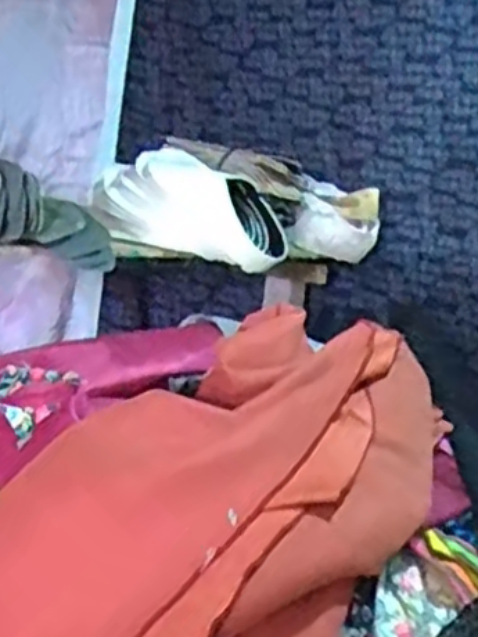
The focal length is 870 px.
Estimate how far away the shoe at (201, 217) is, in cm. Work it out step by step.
Opposite edges: (89, 209), (285, 235)
Physical span across the line of sight ~ 26.3 cm
Span in the image = sqrt((285 - 89)**2 + (235 - 209)**2) = 198 px
Depth = focal length * physical span / span in the image = 870 * 26.3 / 198 = 115.6 cm
